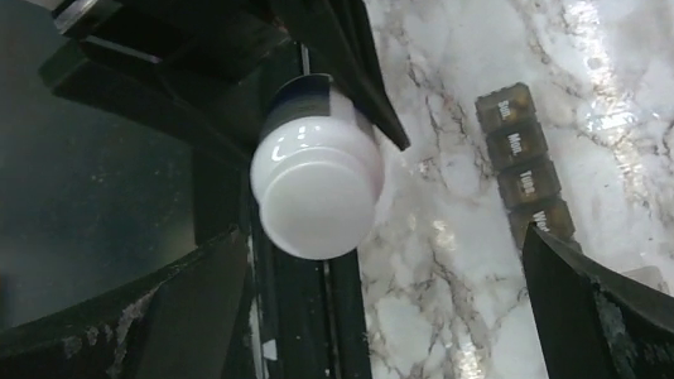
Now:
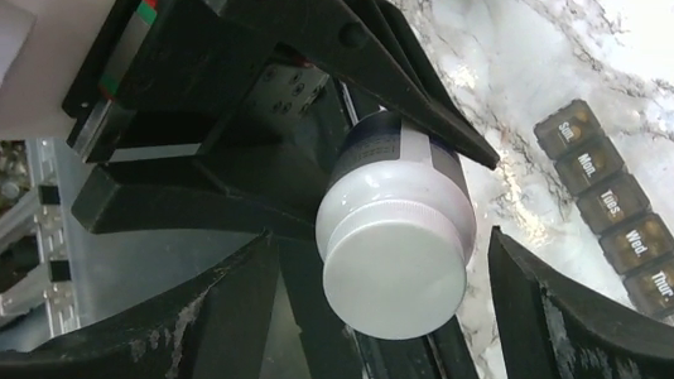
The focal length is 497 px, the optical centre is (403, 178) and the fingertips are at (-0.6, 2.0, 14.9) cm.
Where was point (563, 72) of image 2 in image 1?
[514, 58]
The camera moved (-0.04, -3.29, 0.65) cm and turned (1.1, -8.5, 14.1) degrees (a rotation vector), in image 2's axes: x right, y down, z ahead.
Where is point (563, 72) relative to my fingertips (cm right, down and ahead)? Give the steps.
Same point in image 1: (514, 58)
Lens distortion: small
Corrected for the turn = (514, 58) rotated by (-1.1, 8.5, -14.1) degrees = (560, 30)
Parallax in y = 30 − 72 = -42 px
Pixels from centre = 30 − 178 = -148 px
Depth = (focal length × move down − pixels from centre × move ahead) ÷ parallax = (497 × (-3.29) − (-148) × 0.65) ÷ (-42) = (-1635.13 − (-96.2)) ÷ (-42) = -1538.93 ÷ (-42) = 36.6 cm
Right of the camera = (x − centre x) × depth ÷ focal length = (563 − 403) × 36.6 ÷ 497 = 11.8 cm
Down from the camera = (y − centre y) × depth ÷ focal length = (72 − 178) × 36.6 ÷ 497 = -7.8 cm
From the fingertips = (right, down, depth) − fingertips = (11.8, -7.8, 36.6) − (-0.6, 2.0, 14.9) = (12.4, -9.8, 21.7) cm
Is that point where the fingertips would close? no
